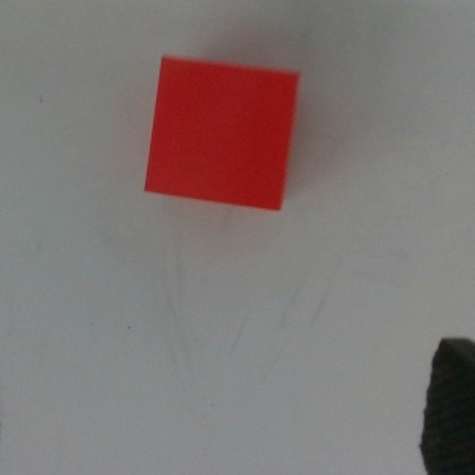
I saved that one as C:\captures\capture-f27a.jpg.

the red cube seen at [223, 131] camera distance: 24.9 cm.
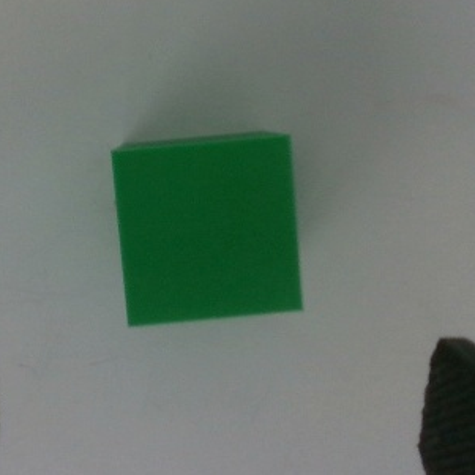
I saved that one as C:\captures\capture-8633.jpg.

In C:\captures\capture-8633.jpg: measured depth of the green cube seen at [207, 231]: 19.6 cm.
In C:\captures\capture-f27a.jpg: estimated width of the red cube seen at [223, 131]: 4.9 cm.
